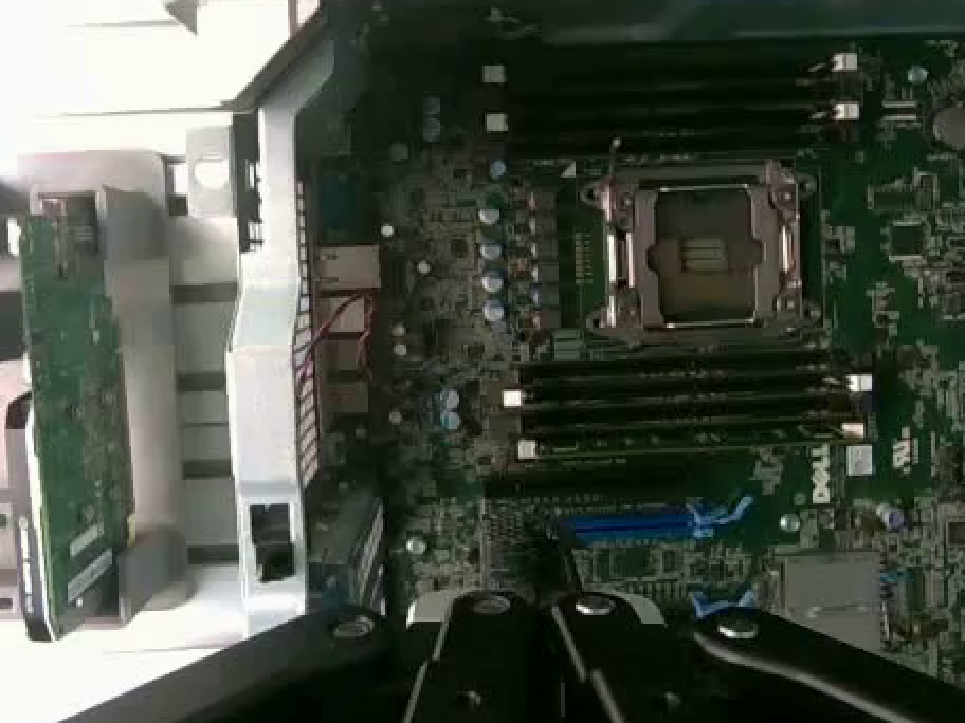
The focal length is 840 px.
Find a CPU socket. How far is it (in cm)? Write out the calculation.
Position in the image: (705, 239)
Edge pixels: (607, 253), (799, 250)
Span in the image = √((799 − 607)² + (253 − 250)²) = 192 px
Real span ≈ 8.3 cm
Depth = focal length × real span ÷ span in the image = 840 × 8.3 ÷ 192 = 36.3 cm
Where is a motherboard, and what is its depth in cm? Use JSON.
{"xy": [667, 309], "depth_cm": 36.0}
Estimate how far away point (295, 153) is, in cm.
22.3
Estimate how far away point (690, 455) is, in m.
0.363
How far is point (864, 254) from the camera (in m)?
0.365
